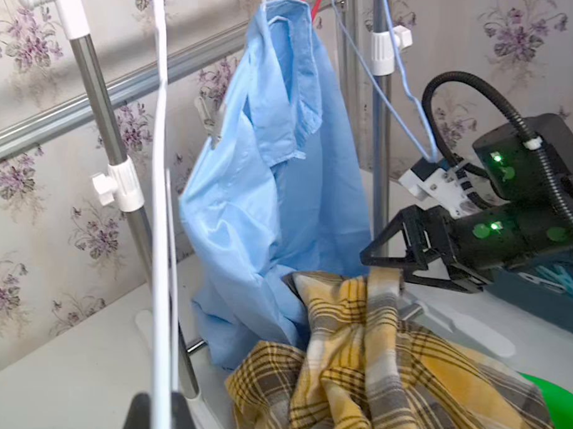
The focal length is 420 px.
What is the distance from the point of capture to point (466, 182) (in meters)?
0.568

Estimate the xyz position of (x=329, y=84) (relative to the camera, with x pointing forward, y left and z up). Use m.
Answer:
(0.594, -0.053, 0.164)

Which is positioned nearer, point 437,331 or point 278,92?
point 278,92

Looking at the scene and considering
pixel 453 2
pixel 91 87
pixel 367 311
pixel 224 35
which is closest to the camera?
pixel 91 87

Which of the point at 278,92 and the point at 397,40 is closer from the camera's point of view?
the point at 278,92

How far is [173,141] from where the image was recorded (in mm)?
822

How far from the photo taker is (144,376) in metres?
0.681

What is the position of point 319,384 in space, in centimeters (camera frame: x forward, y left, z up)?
(47.8, -2.7, -16.2)

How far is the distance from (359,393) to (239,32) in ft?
1.968

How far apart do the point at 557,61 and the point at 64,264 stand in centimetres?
89.0

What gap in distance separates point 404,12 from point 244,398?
76.3cm

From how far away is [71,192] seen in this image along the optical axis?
700 mm

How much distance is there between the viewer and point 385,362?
469mm

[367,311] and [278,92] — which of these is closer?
[278,92]

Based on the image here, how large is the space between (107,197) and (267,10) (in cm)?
26.2

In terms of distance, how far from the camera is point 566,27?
77.1cm

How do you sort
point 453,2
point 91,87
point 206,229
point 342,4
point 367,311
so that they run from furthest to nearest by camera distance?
1. point 342,4
2. point 453,2
3. point 367,311
4. point 206,229
5. point 91,87

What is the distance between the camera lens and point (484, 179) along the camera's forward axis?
1.846ft

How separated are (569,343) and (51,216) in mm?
796

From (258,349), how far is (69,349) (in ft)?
1.396

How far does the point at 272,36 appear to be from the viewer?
49.6 cm

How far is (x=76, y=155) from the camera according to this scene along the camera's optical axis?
685 mm

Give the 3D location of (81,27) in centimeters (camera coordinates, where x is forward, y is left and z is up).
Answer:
(31.0, 16.7, 14.7)
